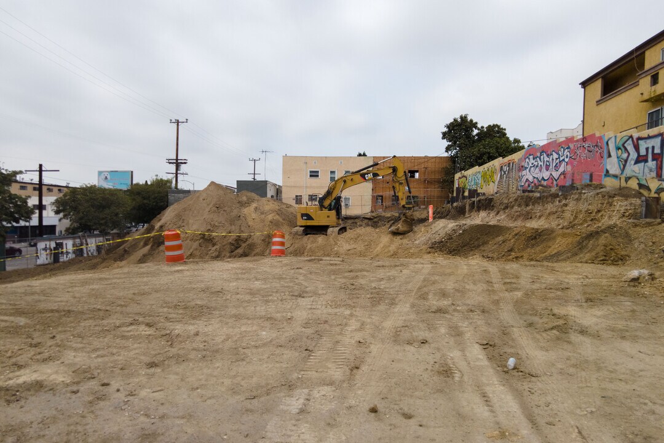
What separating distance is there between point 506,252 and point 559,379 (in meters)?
9.17

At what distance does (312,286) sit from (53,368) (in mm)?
4702

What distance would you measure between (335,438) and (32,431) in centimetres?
236

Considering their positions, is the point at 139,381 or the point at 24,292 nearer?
the point at 139,381

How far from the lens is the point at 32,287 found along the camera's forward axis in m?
8.16

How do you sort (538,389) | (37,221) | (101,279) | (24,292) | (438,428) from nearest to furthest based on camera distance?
(438,428), (538,389), (24,292), (101,279), (37,221)

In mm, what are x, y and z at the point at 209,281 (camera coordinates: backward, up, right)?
(-8586, -1307, -2660)

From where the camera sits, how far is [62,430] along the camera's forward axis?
10.1 feet

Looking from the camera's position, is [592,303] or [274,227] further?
[274,227]

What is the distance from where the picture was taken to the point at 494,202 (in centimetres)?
1822

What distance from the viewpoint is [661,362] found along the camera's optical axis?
13.7ft

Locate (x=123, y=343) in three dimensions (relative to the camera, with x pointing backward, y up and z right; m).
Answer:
(-4.87, -1.50, -2.58)

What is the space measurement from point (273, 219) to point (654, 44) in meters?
20.8

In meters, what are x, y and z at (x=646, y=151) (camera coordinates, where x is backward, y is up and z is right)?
(-12.53, 2.22, 10.00)

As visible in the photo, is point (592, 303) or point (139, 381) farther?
point (592, 303)

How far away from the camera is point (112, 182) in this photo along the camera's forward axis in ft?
225

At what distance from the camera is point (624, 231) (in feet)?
33.9

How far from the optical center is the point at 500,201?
17.8 m

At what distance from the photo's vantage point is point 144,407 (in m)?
3.40

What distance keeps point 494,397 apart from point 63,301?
6.92 meters

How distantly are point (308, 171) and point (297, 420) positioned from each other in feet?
134

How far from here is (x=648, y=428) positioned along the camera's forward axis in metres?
3.02

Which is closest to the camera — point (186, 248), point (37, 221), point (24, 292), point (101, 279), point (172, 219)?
point (24, 292)
